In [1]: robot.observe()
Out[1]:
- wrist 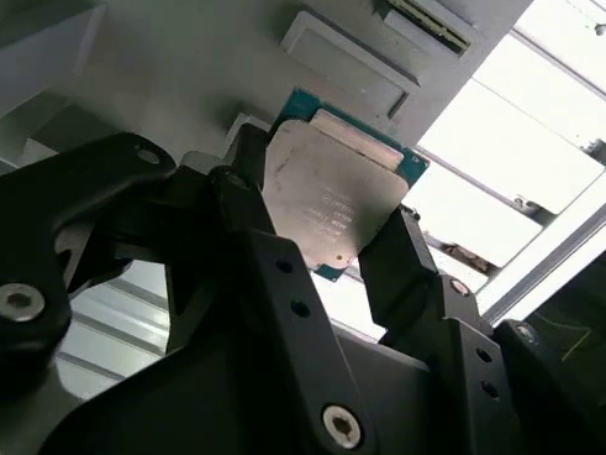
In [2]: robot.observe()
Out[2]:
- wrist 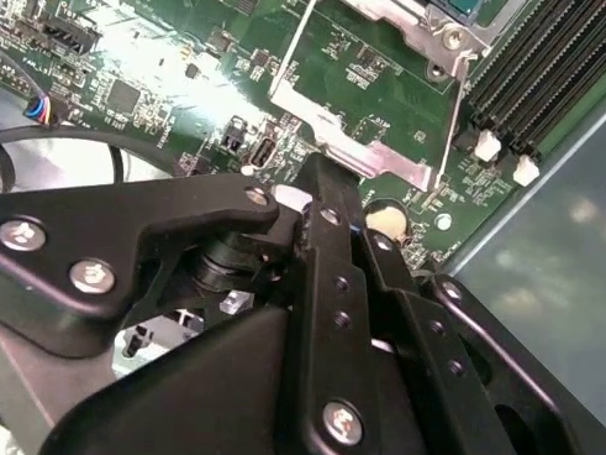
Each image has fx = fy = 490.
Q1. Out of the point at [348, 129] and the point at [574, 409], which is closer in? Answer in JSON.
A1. {"answer": "point at [574, 409]"}

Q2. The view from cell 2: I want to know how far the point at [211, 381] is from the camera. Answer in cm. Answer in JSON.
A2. {"answer_cm": 7.0}

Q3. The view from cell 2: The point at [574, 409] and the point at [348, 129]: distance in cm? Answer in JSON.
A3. {"answer_cm": 13.3}

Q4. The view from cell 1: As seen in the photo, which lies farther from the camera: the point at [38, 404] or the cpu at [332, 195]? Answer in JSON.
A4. {"answer": "cpu at [332, 195]"}

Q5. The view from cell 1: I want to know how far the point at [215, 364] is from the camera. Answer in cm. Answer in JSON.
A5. {"answer_cm": 7.4}

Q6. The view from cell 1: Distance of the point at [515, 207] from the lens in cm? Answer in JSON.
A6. {"answer_cm": 24.7}

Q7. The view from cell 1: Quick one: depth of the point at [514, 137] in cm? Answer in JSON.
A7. {"answer_cm": 22.5}

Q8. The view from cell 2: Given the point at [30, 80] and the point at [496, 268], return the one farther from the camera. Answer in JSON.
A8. {"answer": "point at [496, 268]"}

